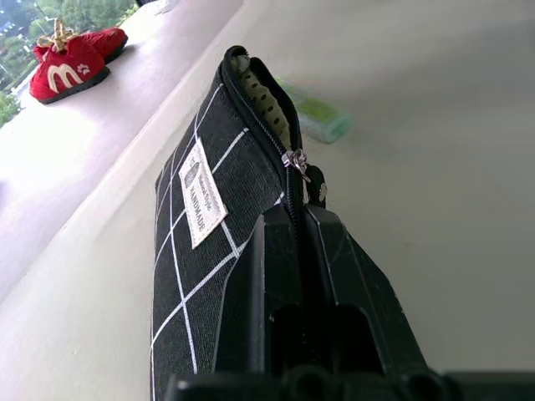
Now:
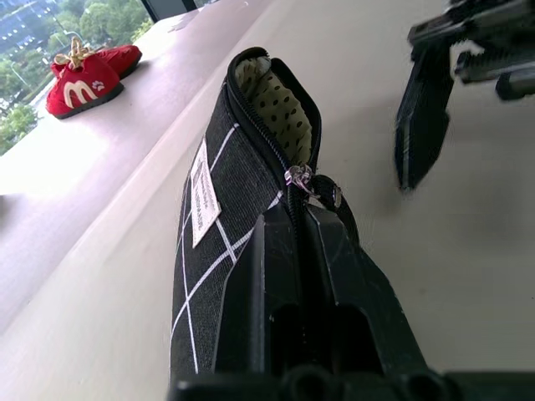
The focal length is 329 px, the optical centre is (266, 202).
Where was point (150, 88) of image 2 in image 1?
[137, 72]
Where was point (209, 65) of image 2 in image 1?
[196, 48]
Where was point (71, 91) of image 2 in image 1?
[55, 75]
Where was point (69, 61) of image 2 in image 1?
[53, 43]
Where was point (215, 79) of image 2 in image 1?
[202, 62]
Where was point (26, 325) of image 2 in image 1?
[18, 302]
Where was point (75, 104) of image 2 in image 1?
[60, 89]
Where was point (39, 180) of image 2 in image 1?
[26, 164]
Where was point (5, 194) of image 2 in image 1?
out of view
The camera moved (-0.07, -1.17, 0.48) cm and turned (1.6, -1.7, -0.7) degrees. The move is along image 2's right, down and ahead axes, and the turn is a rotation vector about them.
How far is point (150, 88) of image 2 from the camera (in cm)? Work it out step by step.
In image 1: (137, 72)
Lens distortion: small
With the camera's turn undone = (137, 72) rotated by (-1.6, 1.7, 0.7) degrees = (151, 82)
Shift in y = 82 - 88 = -6 px, too small to triangulate
Depth: about 47.6 cm
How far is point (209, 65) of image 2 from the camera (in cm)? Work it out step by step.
In image 1: (196, 48)
Lens distortion: small
With the camera's turn undone = (196, 48) rotated by (-1.6, 1.7, 0.7) degrees = (209, 59)
Shift in y = 59 - 65 = -6 px, too small to triangulate
Depth: about 44.9 cm
